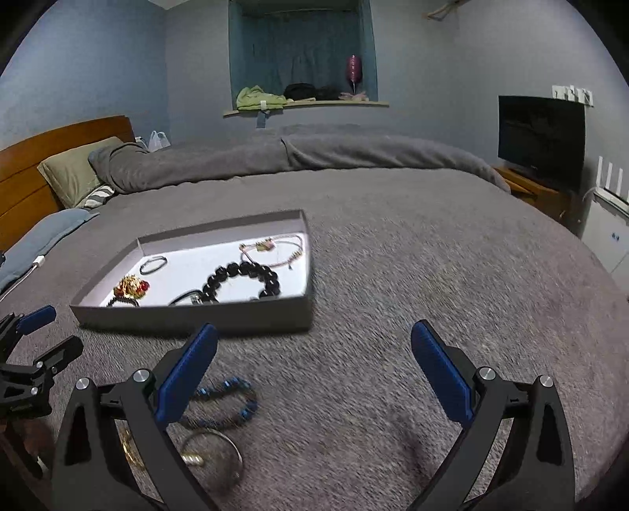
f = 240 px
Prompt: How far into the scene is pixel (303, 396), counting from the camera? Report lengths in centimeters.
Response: 14.3

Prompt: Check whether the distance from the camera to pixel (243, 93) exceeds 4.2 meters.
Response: Nope

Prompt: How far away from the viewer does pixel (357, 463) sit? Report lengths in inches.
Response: 4.1

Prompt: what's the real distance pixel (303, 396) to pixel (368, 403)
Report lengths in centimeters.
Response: 4.4

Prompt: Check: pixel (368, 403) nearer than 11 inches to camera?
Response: Yep

